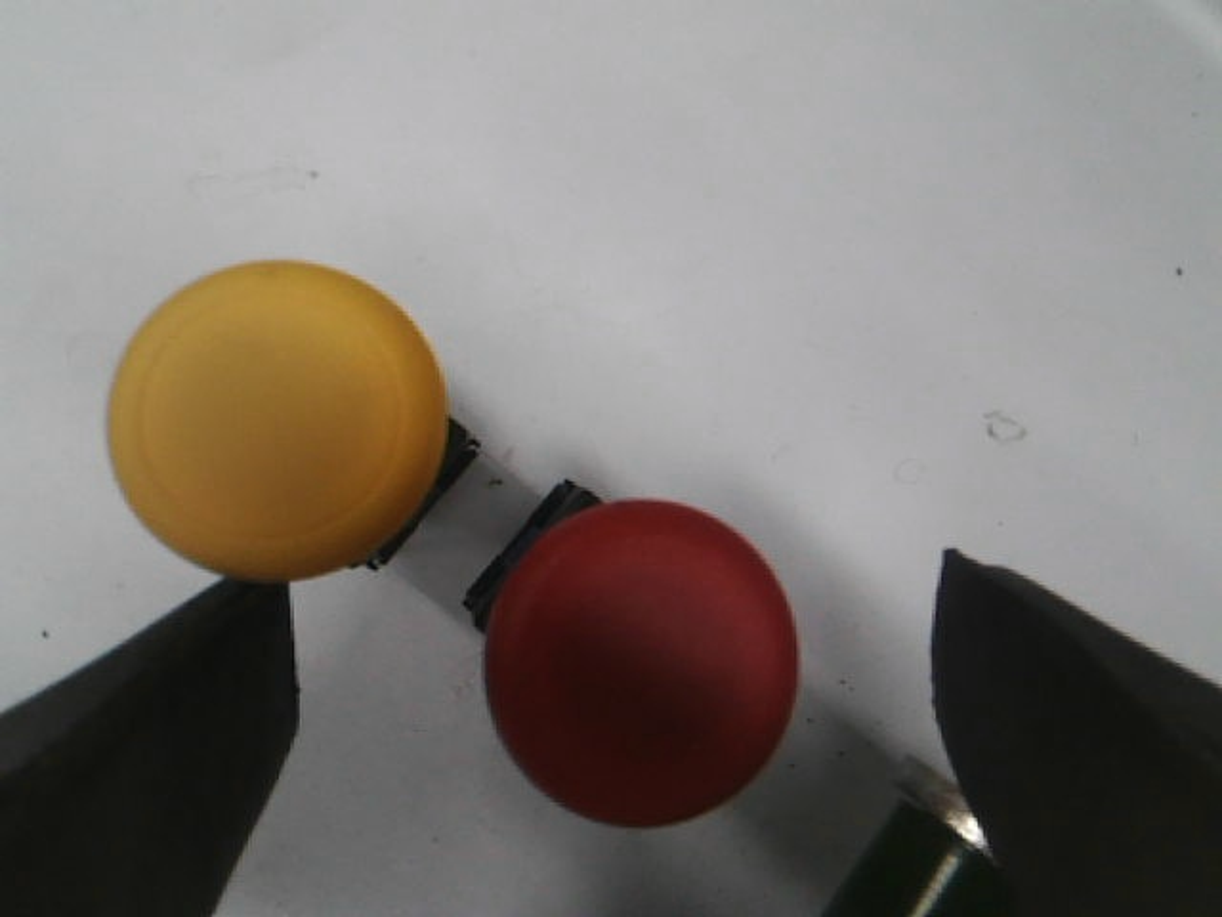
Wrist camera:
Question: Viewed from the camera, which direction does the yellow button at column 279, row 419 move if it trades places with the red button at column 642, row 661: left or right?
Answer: right

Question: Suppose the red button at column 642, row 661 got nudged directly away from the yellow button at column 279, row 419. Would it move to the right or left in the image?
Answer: right

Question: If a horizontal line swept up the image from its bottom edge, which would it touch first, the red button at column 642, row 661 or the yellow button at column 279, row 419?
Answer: the red button

